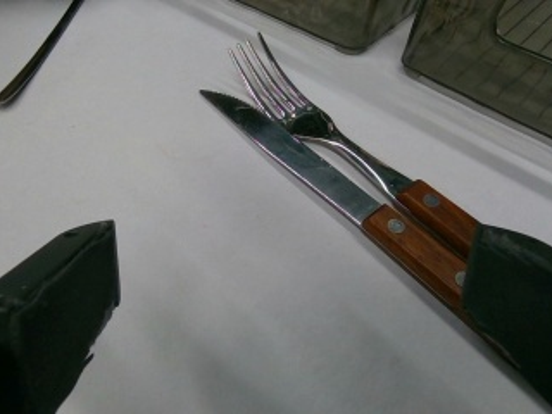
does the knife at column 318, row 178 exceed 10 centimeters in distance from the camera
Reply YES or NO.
YES
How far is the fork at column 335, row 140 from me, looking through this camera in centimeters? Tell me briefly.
The fork at column 335, row 140 sits about 16.7 centimeters away.
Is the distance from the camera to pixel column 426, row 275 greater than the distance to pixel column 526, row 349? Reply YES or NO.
YES
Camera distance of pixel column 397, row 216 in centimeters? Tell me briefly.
13.8 centimeters or so.
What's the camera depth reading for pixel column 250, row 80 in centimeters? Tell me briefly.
Maybe 19.4 centimeters.
